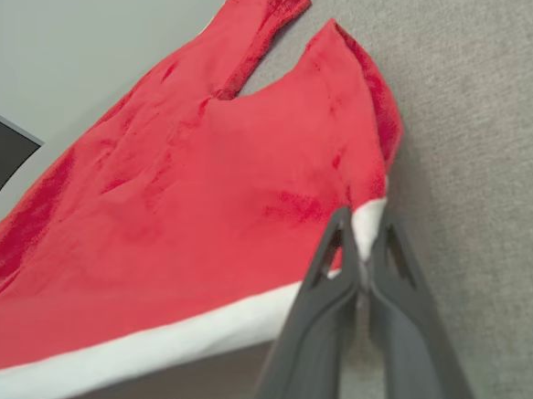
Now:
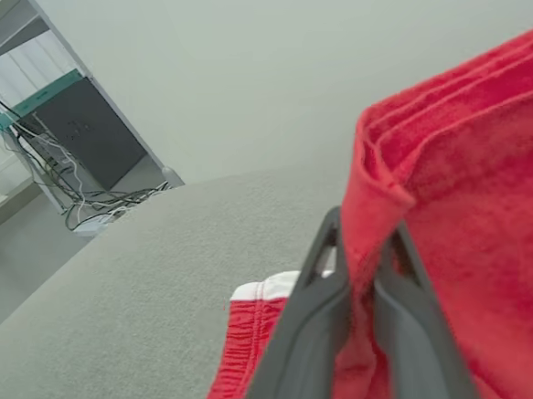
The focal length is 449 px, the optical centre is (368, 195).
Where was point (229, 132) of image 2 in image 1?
[93, 86]
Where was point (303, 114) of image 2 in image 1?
[154, 39]
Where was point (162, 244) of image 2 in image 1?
[35, 173]
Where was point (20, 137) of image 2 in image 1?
out of view
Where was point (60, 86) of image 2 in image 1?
out of view
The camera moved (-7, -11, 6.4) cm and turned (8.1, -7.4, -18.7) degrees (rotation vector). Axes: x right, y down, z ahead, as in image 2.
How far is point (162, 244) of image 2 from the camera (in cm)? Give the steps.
In image 1: (35, 173)
Lens distortion: too large to triangulate
Estimated depth ≈ 47.3 cm
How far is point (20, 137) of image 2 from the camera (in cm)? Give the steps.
In image 1: out of view, so can't triangulate
Estimated depth ≈ 201.7 cm
